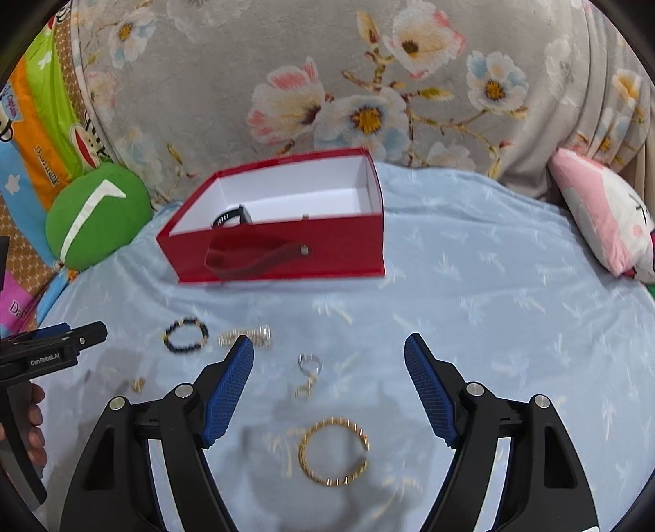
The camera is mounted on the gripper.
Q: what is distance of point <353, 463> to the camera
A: 161 mm
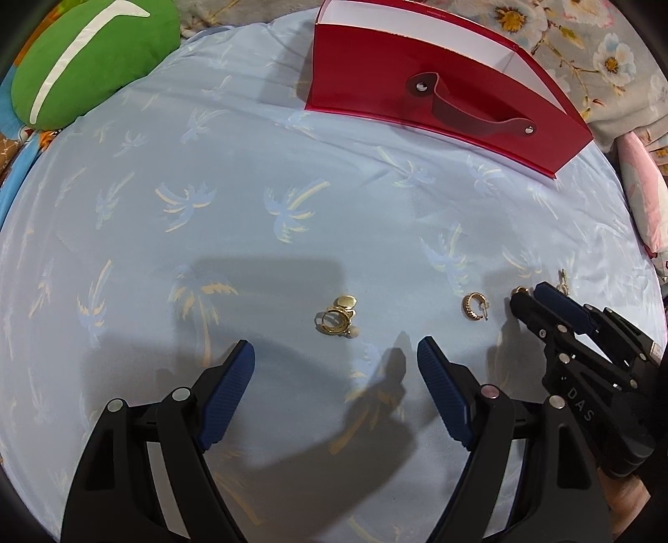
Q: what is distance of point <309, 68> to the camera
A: 244 mm
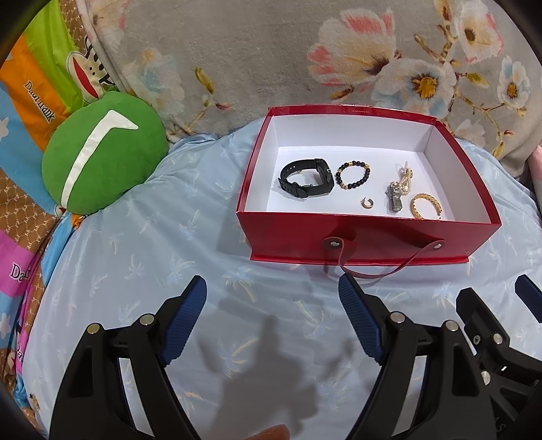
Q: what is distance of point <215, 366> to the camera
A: 173 mm
